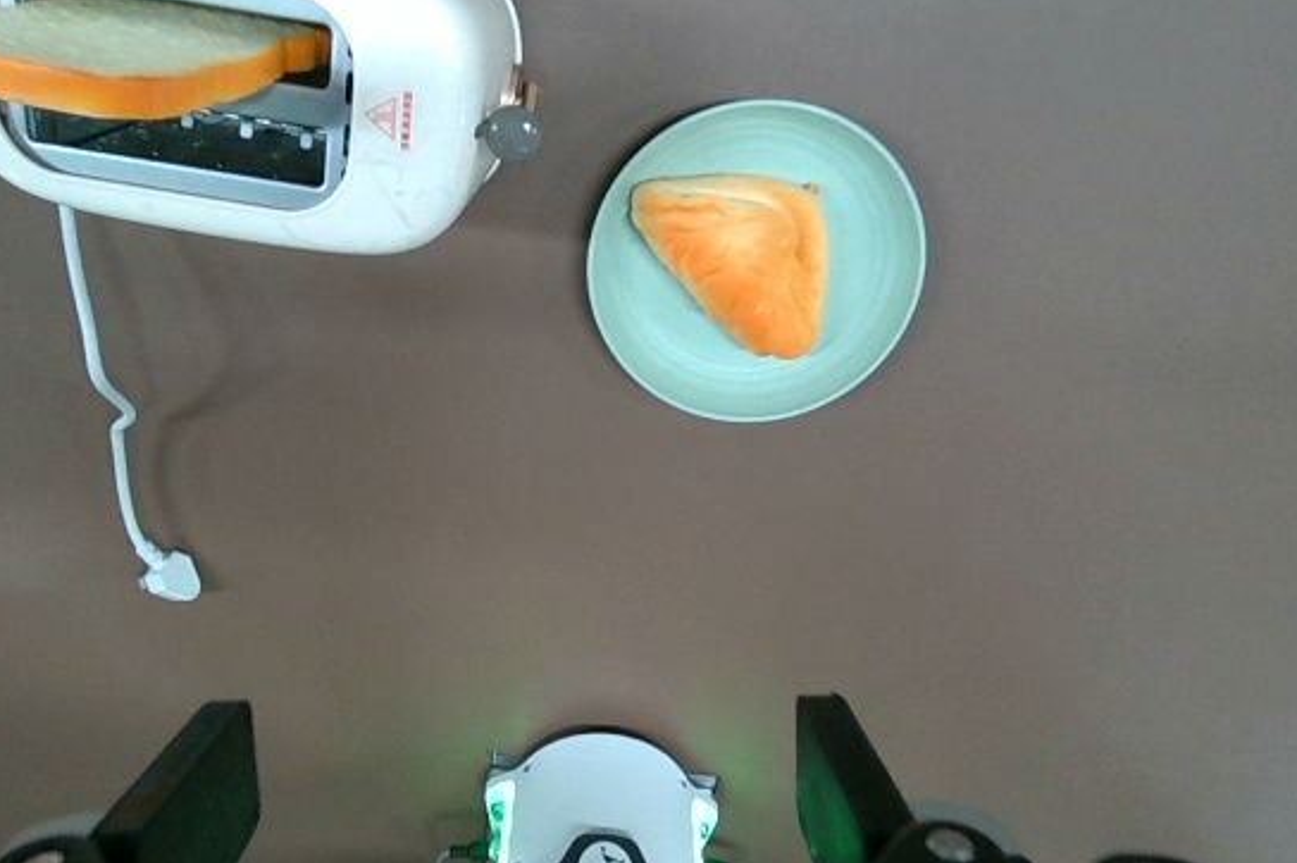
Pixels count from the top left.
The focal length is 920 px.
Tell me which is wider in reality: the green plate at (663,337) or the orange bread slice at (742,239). The green plate
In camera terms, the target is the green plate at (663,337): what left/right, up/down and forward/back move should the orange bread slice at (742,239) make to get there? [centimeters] 3.9 cm to the left, 5.2 cm down, 6.5 cm forward
